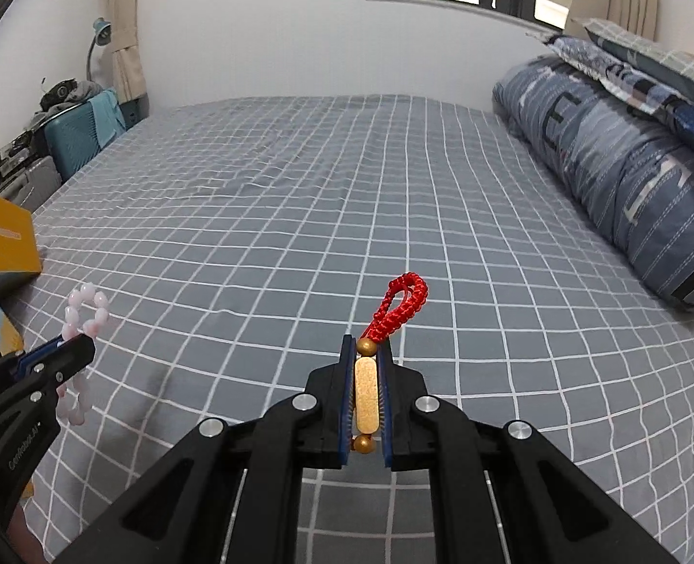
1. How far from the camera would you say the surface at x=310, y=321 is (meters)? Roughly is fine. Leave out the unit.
0.28
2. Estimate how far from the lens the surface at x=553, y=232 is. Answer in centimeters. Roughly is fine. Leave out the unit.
41
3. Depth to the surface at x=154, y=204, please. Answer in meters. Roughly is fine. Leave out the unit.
0.48
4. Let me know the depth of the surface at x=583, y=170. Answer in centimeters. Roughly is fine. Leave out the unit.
41
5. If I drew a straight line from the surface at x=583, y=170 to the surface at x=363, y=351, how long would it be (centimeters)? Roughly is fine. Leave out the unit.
60
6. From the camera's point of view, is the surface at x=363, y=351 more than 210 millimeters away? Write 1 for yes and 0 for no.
0
